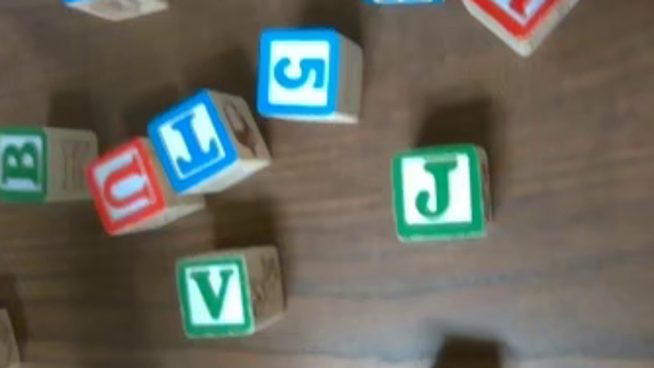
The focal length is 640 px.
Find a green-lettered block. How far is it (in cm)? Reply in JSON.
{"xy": [441, 186], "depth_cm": 21.3}
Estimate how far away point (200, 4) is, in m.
0.267
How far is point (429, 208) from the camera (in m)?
0.215
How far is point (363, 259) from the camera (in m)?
0.254
